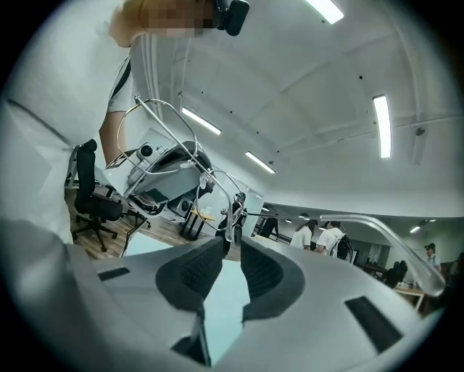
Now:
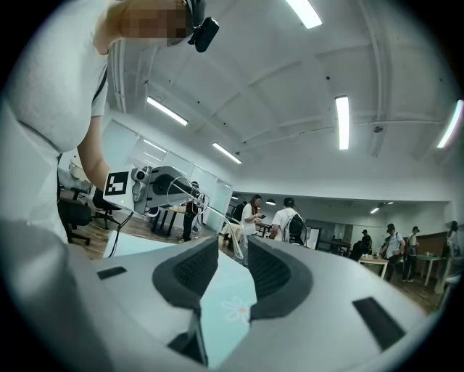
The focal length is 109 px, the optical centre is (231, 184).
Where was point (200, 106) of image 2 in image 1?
[233, 116]
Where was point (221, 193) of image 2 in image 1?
[252, 203]
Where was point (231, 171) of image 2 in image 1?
[264, 181]
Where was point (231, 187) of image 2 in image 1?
[263, 197]
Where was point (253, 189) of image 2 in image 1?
[286, 202]
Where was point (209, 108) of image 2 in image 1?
[242, 117]
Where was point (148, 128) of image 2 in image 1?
[184, 137]
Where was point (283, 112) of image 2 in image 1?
[318, 118]
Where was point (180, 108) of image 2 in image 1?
[213, 118]
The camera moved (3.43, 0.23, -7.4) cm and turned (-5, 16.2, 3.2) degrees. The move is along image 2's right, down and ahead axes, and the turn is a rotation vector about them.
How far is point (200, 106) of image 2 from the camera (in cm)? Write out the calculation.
Match in image 1: (233, 116)
Lens distortion: too large to triangulate
Depth by eye ≈ 293.2 cm
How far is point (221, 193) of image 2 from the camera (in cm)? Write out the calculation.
Match in image 1: (252, 203)
Lens distortion: small
Without the rotation = (252, 203) rotated by (5, -16.2, -3.2) degrees = (222, 193)
Parallax in x = 222 - 221 = 1 px, too small to triangulate
Depth by eye ≈ 503.0 cm
